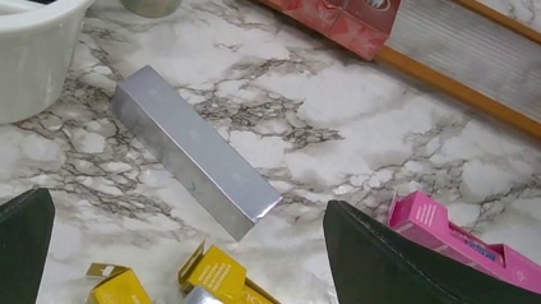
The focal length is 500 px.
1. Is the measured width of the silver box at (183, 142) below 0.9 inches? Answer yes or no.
No
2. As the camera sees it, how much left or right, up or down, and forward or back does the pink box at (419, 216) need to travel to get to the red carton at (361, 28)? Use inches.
left: 1.3, up: 7.4, forward: 2.6
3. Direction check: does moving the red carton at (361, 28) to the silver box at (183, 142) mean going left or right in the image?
left
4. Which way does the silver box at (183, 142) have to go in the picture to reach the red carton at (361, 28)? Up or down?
up
